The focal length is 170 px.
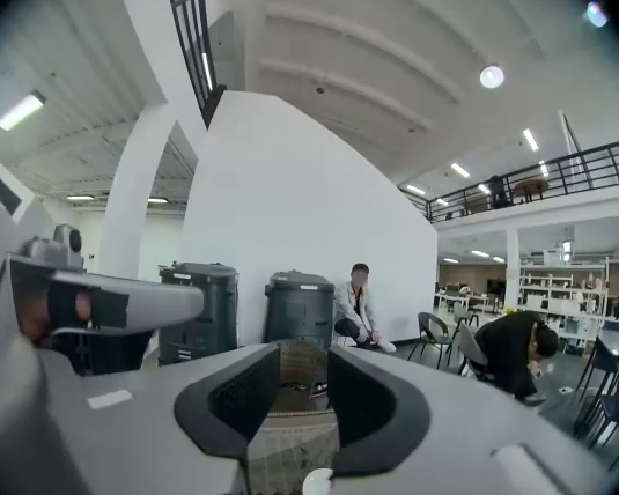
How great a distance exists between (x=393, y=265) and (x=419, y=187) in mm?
6076

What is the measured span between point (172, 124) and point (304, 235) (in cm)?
167.8

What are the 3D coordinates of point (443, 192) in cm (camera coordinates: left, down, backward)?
(-557.3, -237.3, -613.2)

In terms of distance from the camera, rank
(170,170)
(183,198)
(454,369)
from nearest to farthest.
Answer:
(454,369) → (170,170) → (183,198)

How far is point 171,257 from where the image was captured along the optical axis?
11.189 ft

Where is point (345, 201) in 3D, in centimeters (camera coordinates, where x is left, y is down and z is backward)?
(-45.2, -58.2, -216.0)

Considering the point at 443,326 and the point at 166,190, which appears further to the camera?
the point at 166,190

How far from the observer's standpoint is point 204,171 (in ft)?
5.69

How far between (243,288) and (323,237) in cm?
106.3

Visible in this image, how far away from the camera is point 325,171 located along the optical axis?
211.3 cm

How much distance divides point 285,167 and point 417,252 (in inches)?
90.07

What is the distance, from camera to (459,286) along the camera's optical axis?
5.78m

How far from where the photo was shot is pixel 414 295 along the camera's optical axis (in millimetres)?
2428

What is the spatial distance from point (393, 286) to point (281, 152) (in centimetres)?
231.3

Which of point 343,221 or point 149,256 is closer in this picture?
point 343,221

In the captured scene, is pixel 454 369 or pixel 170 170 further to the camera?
pixel 170 170

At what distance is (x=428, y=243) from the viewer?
2.61m

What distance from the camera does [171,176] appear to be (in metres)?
2.47

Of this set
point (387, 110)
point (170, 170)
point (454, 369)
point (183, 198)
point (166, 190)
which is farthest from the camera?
point (387, 110)

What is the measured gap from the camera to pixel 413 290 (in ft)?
7.95

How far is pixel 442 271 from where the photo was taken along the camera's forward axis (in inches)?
264.94

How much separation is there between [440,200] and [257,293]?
5.99m

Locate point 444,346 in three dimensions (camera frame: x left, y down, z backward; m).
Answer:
(-2.233, 1.577, -2.167)
